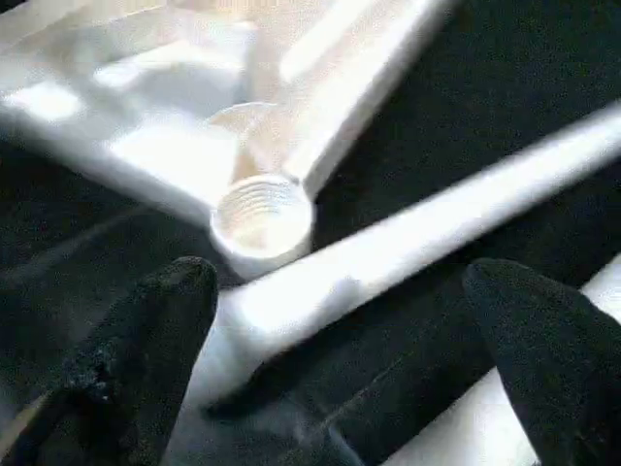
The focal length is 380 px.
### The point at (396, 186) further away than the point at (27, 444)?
yes

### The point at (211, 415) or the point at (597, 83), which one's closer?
point at (211, 415)

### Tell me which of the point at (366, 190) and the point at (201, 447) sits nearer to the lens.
point at (201, 447)

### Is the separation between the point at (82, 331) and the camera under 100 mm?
no

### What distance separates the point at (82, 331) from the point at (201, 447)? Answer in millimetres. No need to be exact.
90

